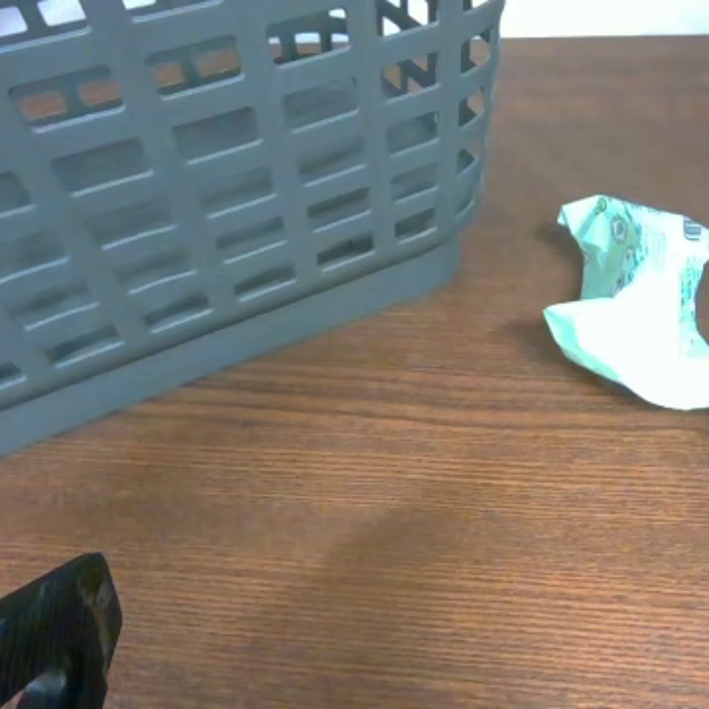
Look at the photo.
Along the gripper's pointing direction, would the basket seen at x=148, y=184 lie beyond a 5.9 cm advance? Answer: Yes.
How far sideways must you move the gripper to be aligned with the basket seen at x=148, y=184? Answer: Left 10.0 cm.
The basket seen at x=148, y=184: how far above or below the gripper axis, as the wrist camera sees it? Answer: Up 3.4 cm.
